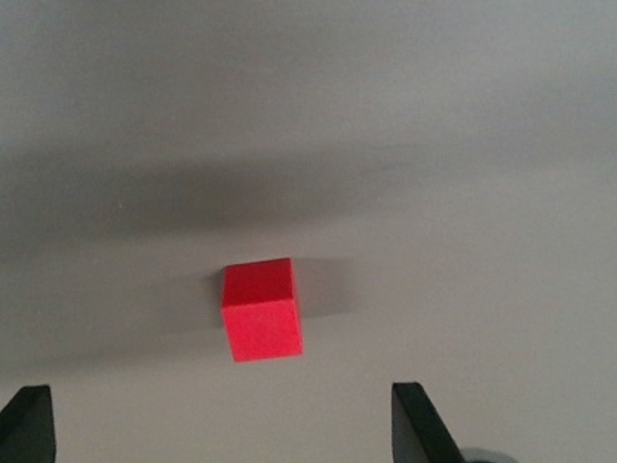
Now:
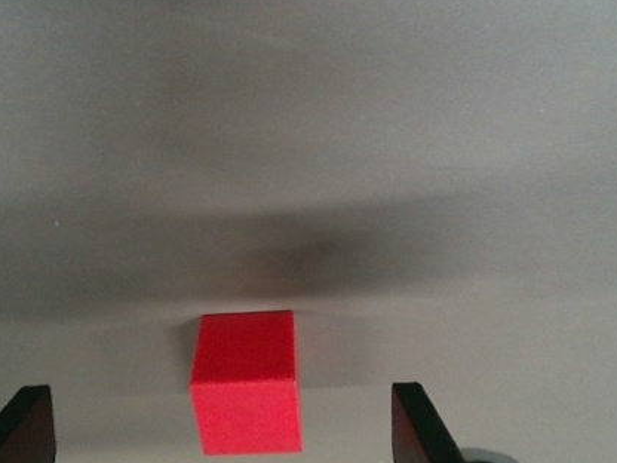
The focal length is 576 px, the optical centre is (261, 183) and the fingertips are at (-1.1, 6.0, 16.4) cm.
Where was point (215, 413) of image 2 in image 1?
[240, 328]
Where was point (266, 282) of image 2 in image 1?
[270, 235]
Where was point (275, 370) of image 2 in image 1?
[280, 293]
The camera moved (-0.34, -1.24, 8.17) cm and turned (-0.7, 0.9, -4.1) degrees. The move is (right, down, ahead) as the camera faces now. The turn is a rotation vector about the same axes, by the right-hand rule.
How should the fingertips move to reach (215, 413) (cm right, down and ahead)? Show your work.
In image 1: (240, 328)
Lens distortion: small
With the camera's turn undone = (240, 328) rotated by (0.7, -0.9, 4.1) degrees = (221, 318)
Shift in y = 318 - 413 = -95 px
Pixels from centre = 318 - 183 = 135 px
Depth = (focal length * move down - pixels from centre * move ahead) / shift = (576 * (-1.24) - 135 * 8.17) / (-95) = (-714.24 - 1102.95) / (-95) = -1817.19 / (-95) = 19.1 cm
Right of the camera = (x - centre x) * depth / focal length = (215 - 261) * 19.1 / 576 = -1.5 cm
Down from the camera = (y - centre y) * depth / focal length = (413 - 183) * 19.1 / 576 = 7.6 cm
From the fingertips = (right, down, depth) - fingertips = (-1.5, 7.6, 19.1) - (-1.1, 6.0, 16.4) = (-0.4, 1.6, 2.7) cm
Would closing now pinch that exact spot? no
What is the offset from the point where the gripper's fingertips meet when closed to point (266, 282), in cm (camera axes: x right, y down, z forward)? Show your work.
In image 1: (270, 235)
Lens distortion: small
With the camera's turn undone = (270, 235) rotated by (0.7, -0.9, 4.1) degrees = (257, 228)
Shift in y = 228 - 282 = -54 px
Pixels from centre = 228 - 183 = 45 px
Depth = (focal length * move down - pixels from centre * move ahead) / shift = (576 * (-1.24) - 45 * 8.17) / (-54) = (-714.24 - 367.65) / (-54) = -1081.89 / (-54) = 20.0 cm
Right of the camera = (x - centre x) * depth / focal length = (266 - 261) * 20.0 / 576 = 0.2 cm
Down from the camera = (y - centre y) * depth / focal length = (282 - 183) * 20.0 / 576 = 3.4 cm
From the fingertips = (right, down, depth) - fingertips = (0.2, 3.4, 20.0) - (-1.1, 6.0, 16.4) = (1.3, -2.6, 3.6) cm
Would closing now pinch that exact spot? no
